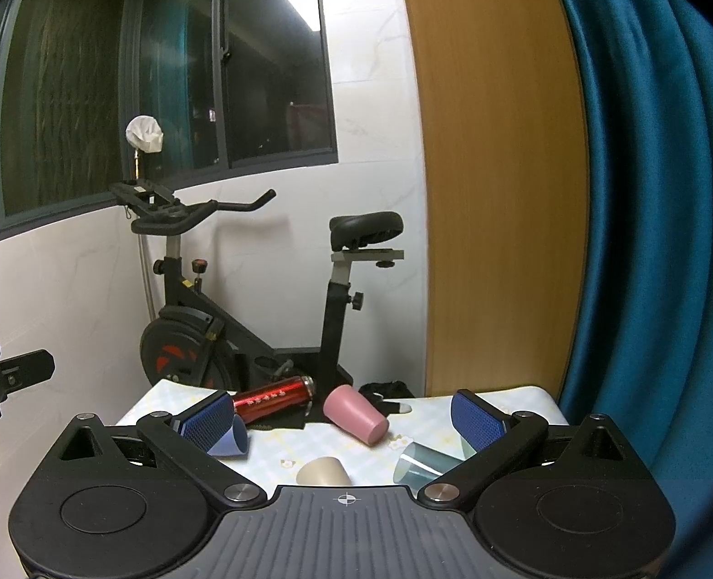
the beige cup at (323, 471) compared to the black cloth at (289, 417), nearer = The beige cup.
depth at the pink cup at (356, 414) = 529 mm.
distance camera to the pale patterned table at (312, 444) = 531 mm.
